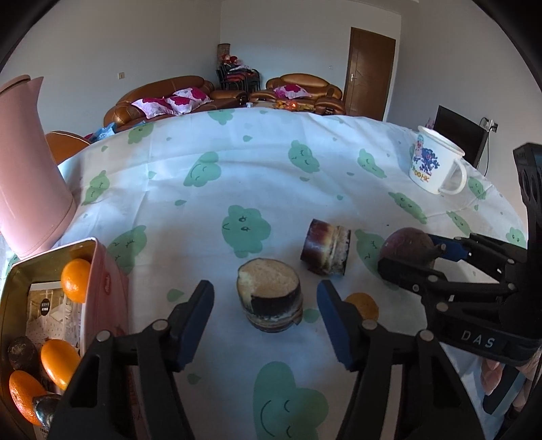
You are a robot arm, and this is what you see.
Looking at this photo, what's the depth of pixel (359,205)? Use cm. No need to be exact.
~22 centimetres
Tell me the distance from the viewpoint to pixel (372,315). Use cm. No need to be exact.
~11 centimetres
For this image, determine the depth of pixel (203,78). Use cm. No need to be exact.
~290 centimetres
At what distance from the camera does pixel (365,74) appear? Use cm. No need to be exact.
~271 centimetres
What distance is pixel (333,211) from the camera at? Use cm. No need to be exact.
~21 centimetres
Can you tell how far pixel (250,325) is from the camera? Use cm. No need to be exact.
~13 centimetres
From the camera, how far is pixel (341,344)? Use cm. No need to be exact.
~7 centimetres
